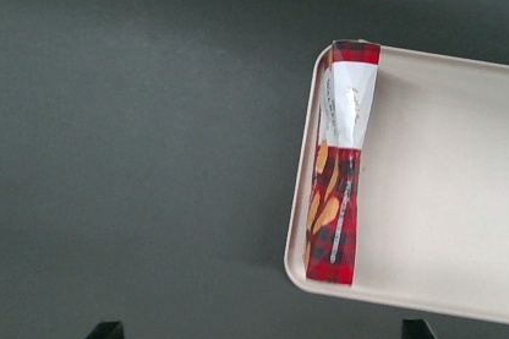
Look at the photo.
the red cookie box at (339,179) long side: 208 millimeters
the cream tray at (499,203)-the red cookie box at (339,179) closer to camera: the red cookie box
